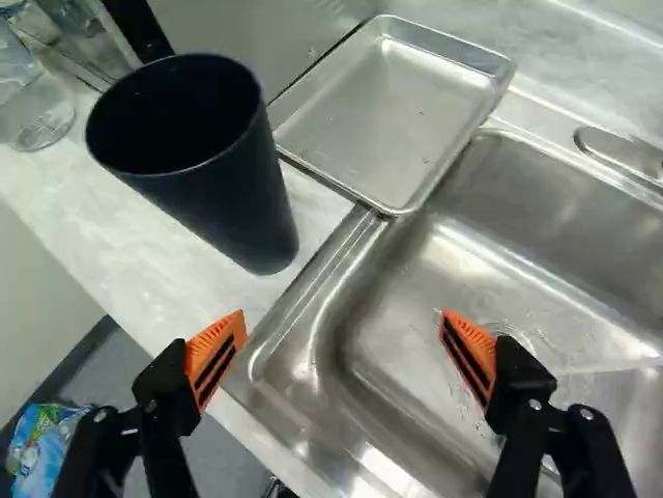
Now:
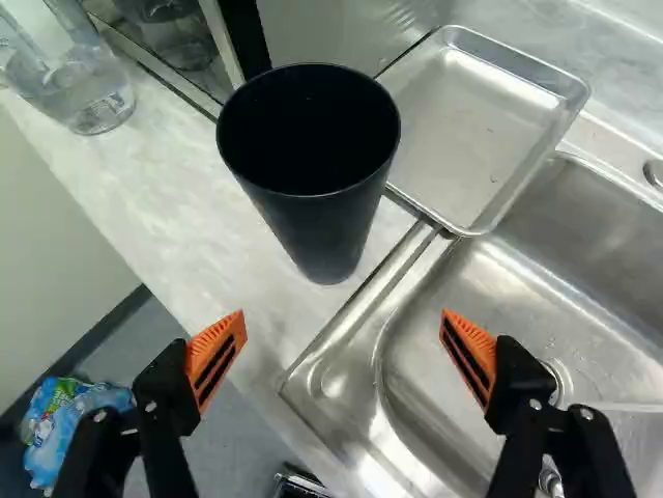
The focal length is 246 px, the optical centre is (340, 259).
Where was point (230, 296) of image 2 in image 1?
[171, 295]
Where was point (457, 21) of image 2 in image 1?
[388, 10]
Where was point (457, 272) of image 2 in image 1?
[414, 255]
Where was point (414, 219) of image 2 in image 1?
[352, 204]
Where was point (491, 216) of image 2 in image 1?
[421, 194]
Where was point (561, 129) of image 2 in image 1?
[490, 105]
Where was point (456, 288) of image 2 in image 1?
[417, 271]
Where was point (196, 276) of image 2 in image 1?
[136, 279]
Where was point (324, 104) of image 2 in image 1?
[211, 92]
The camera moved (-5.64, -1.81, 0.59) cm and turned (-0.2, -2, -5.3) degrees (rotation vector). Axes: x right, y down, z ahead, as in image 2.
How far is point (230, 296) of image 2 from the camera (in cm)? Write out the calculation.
In image 1: (171, 295)
Lens distortion: small
With the camera's turn undone = (171, 295) rotated by (0.2, 2, 5.3) degrees = (181, 278)
Parallax in x = 181 - 230 = -49 px
Pixels from centre = 181 - 340 = -159 px
Depth = (focal length * move right - pixels from centre * move ahead) / parallax = (246 * (-5.64) - (-159) * 0.59) / (-49) = (-1387.44 - (-93.81)) / (-49) = -1293.63 / (-49) = 26.4 cm
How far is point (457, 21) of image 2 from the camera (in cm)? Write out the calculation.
In image 1: (388, 10)
Lens distortion: small
With the camera's turn undone = (388, 10) rotated by (0.2, 2, 5.3) degrees = (420, 12)
Parallax in x = 420 - 457 = -37 px
Pixels from centre = 420 - 340 = 80 px
Depth = (focal length * move right - pixels from centre * move ahead) / parallax = (246 * (-5.64) - 80 * 0.59) / (-37) = (-1387.44 - 47.2) / (-37) = -1434.64 / (-37) = 38.8 cm
